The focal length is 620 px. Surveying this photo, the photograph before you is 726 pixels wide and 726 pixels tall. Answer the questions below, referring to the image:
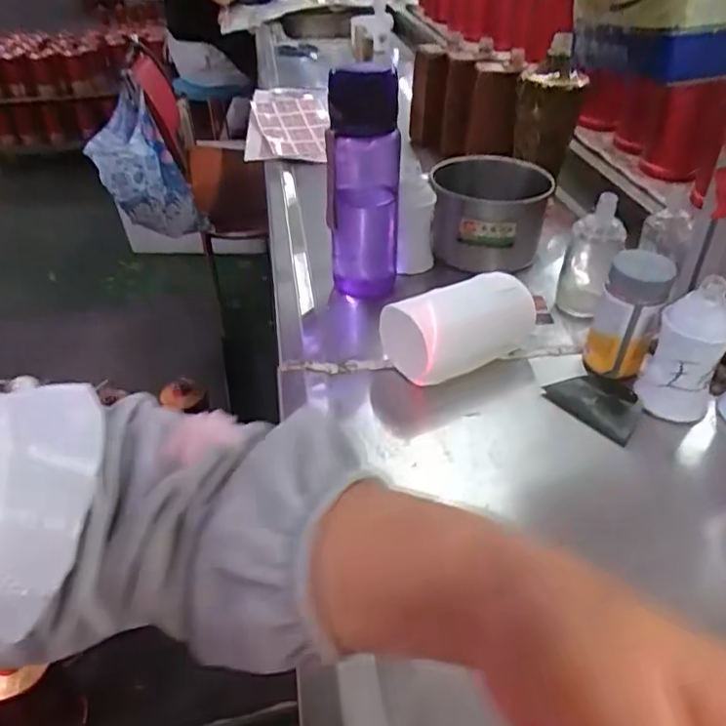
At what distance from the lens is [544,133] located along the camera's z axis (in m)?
0.874

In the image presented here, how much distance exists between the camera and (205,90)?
2278 millimetres

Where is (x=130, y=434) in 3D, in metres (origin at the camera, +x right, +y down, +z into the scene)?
(-0.107, 0.033, 0.286)

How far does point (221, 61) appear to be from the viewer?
80.30 inches

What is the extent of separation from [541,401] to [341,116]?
32.5 centimetres

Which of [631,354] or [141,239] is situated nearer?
[631,354]

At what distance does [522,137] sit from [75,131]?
221.2 centimetres

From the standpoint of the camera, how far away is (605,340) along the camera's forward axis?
55.9cm

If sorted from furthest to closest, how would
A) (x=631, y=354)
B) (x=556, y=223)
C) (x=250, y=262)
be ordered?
1. (x=250, y=262)
2. (x=556, y=223)
3. (x=631, y=354)

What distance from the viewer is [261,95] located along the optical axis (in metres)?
1.109

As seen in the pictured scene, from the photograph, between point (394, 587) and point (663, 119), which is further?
point (663, 119)

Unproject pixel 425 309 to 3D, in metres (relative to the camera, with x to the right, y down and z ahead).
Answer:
(0.058, -0.049, 0.573)

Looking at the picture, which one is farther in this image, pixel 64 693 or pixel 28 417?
pixel 64 693

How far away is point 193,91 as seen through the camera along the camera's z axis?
237.6cm

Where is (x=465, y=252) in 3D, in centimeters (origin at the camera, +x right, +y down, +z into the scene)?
(11.8, -12.6, 71.2)

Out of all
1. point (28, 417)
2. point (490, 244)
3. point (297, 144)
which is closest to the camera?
point (28, 417)

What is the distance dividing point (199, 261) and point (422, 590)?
2.062 metres

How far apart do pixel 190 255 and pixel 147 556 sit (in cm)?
202.2

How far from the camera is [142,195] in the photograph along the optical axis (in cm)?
129.5

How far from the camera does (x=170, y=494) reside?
25.4 cm

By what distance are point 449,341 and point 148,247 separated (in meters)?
1.828

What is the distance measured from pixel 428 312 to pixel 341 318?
15.2 centimetres

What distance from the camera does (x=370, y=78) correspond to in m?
0.559
